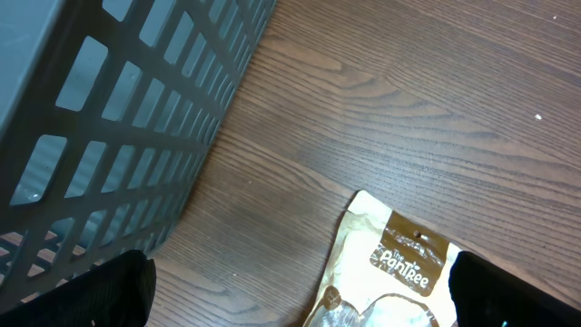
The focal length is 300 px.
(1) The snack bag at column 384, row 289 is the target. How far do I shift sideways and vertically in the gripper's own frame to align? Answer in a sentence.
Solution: To line the gripper up with the snack bag at column 384, row 289 in its own frame, it should move 3.7 inches right and 6.9 inches down.
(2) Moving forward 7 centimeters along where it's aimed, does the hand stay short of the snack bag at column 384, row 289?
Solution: yep
